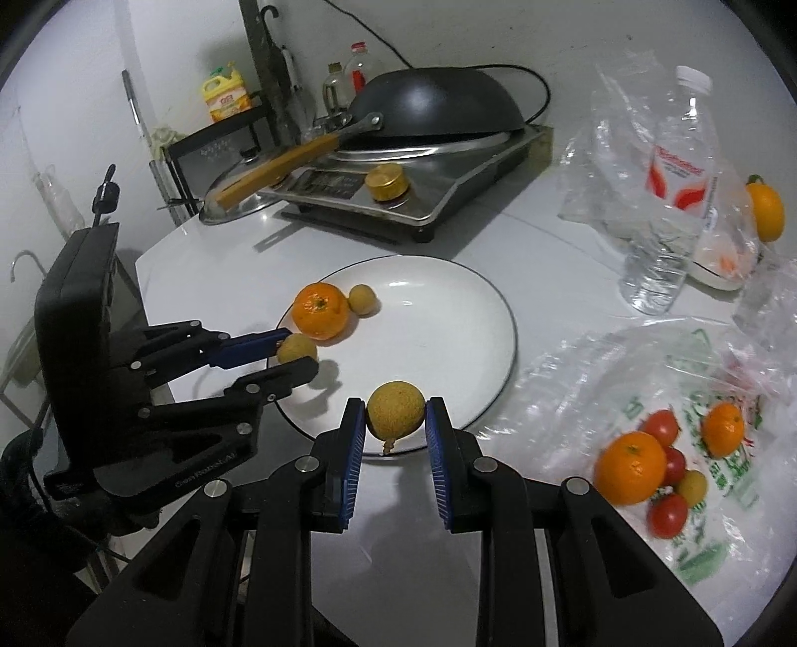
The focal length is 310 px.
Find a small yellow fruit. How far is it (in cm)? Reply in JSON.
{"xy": [297, 347], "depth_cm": 18.7}
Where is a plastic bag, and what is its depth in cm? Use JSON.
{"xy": [591, 391], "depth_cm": 14.3}
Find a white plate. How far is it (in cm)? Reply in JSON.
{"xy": [441, 333], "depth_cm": 23.4}
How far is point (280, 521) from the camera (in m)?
0.06
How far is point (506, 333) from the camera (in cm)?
19.6
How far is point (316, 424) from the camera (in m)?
0.18
